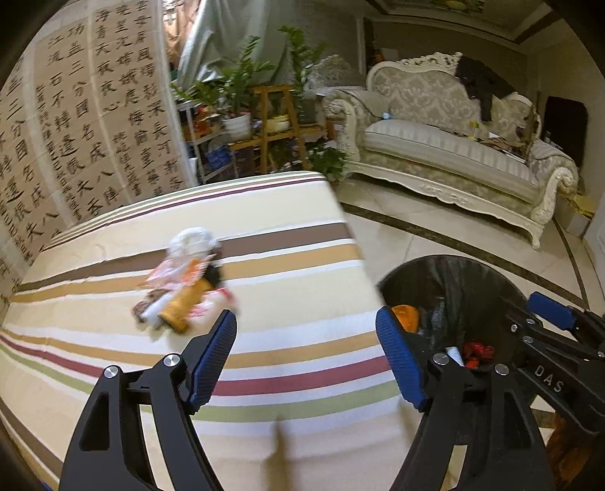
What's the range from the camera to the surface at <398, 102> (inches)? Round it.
Around 60 in.
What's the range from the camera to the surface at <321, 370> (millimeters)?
Around 140 mm.
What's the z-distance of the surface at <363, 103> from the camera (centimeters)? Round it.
Around 126 cm.
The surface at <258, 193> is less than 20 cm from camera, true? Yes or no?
No.
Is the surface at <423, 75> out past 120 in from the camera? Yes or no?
No.
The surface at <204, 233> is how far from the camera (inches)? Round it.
Around 9 in.
